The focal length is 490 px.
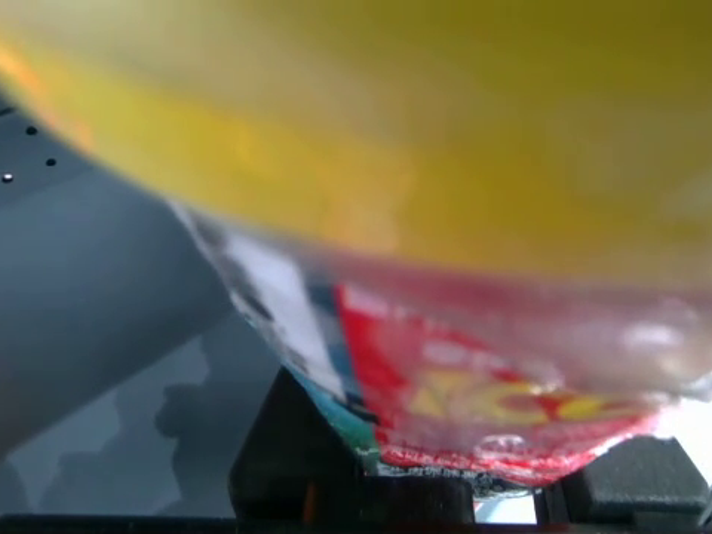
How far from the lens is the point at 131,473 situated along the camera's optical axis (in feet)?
0.669

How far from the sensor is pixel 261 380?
0.236 m

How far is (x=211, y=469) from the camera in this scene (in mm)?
209

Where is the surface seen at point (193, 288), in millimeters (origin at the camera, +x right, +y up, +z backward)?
(-83, -11, -259)

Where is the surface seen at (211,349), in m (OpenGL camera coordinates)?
(-0.069, -0.040, -0.241)

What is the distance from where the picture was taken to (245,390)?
232 millimetres

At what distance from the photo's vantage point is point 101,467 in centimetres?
20.4

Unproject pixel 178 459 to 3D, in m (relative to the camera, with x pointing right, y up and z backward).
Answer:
(-0.074, -0.081, -0.210)

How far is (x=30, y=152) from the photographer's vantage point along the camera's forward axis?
0.975 ft

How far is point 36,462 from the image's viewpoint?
203mm

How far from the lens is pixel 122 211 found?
29.4 centimetres

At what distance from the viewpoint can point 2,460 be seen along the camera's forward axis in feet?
0.661
